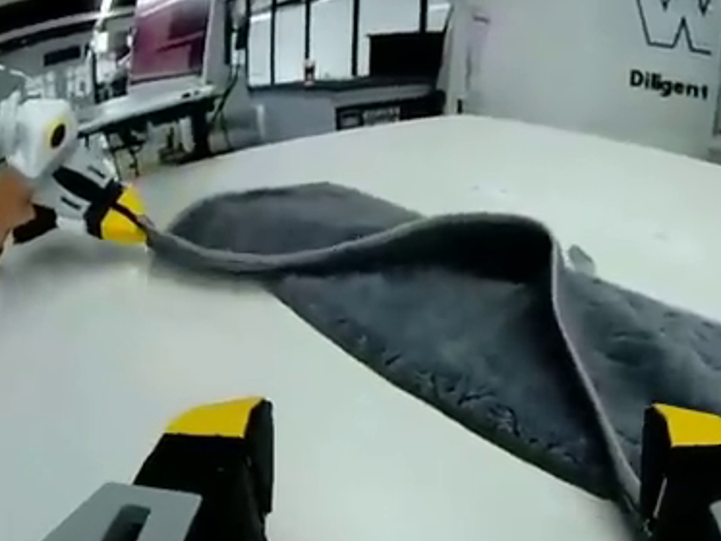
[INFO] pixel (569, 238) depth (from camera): 35.3 cm.
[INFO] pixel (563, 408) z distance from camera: 16.6 cm.
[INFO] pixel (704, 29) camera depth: 139.9 cm.
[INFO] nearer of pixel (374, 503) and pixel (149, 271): Pixel (374, 503).
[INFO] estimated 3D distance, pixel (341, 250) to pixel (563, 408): 19.6 cm.
